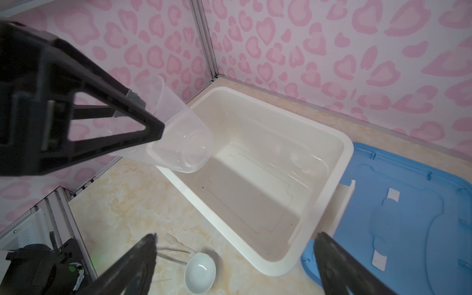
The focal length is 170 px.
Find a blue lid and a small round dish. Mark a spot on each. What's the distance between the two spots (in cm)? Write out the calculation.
Blue lid: at (417, 230), depth: about 31.8 cm
Small round dish: at (200, 269), depth: about 34.7 cm
Offset across the image: about 43.2 cm
Depth offset = 34.7 - 31.8 = 2.9 cm
Total distance = sqrt(offset across the image^2 + depth offset^2) = sqrt(43.2^2 + 2.9^2) = 43.3 cm
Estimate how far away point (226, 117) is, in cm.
45.9
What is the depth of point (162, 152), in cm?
17.3
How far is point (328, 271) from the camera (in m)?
0.081
